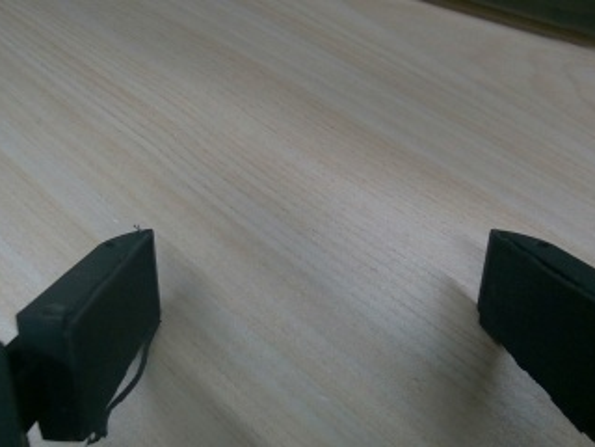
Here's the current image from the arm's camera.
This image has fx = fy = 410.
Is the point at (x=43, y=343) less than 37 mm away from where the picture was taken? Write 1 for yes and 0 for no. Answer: 0
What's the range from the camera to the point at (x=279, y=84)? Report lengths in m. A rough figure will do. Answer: Close to 0.14 m.
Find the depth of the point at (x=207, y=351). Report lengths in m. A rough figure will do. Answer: The point at (x=207, y=351) sits about 0.10 m away.
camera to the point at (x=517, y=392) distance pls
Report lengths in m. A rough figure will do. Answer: 0.09 m, roughly.
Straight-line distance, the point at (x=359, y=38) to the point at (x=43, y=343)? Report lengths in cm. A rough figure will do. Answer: Close to 14 cm.
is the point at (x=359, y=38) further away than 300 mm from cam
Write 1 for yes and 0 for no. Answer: 0
